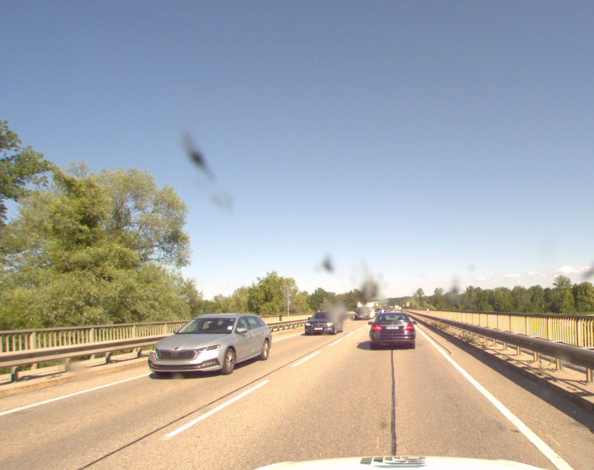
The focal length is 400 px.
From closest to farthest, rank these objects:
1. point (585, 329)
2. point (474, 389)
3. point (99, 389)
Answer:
point (474, 389)
point (585, 329)
point (99, 389)

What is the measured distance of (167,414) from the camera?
254 inches

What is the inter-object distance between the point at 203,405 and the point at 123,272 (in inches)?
905

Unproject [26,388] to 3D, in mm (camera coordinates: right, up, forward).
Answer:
(-5206, -3080, 8965)

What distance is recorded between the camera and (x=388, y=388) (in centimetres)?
728

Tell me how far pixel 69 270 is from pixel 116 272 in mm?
2677

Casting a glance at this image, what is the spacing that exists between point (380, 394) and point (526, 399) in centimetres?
252

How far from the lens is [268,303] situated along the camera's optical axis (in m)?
42.9

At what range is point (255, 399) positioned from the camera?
708 centimetres

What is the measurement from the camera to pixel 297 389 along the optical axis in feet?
25.2

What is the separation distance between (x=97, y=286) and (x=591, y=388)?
2470 centimetres

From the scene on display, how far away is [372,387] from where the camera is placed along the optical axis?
7455 mm

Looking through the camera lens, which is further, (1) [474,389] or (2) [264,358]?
(2) [264,358]

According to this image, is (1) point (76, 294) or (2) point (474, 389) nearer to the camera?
(2) point (474, 389)

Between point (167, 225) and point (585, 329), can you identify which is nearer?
point (585, 329)

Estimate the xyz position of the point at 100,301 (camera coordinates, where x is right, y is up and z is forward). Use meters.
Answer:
(-10.21, -3.74, 24.32)

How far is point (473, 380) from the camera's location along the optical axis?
293 inches

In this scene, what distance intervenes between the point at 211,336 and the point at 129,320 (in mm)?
19108

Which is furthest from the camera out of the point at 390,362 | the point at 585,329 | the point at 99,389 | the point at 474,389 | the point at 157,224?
the point at 157,224

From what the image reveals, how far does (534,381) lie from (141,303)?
26091 mm

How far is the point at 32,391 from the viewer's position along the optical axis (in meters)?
8.96

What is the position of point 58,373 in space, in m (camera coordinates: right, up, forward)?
(-5.22, -3.16, 10.08)

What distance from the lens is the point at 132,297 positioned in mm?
26823
